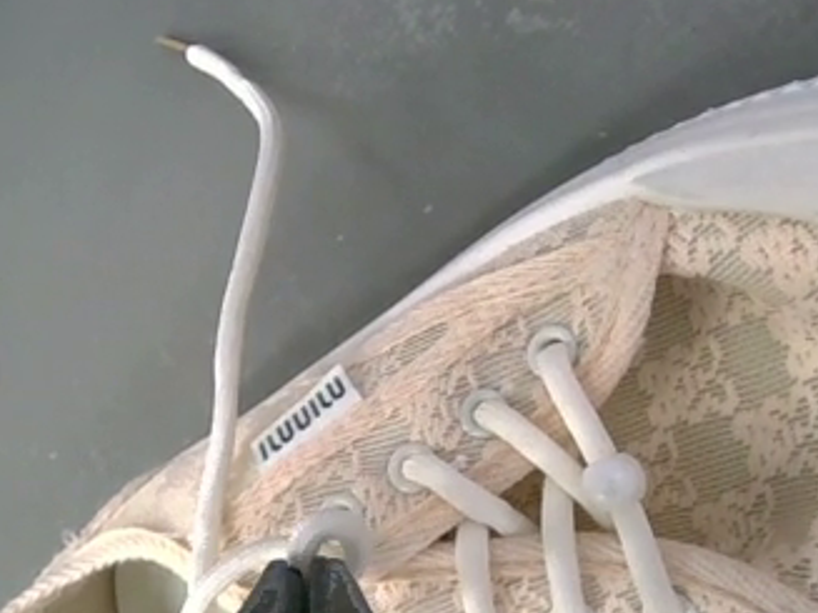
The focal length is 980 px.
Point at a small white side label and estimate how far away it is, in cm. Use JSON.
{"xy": [336, 391], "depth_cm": 18.4}
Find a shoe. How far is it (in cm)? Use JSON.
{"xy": [769, 409], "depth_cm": 15.7}
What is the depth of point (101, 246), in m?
0.312
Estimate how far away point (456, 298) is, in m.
0.175
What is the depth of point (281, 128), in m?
0.255
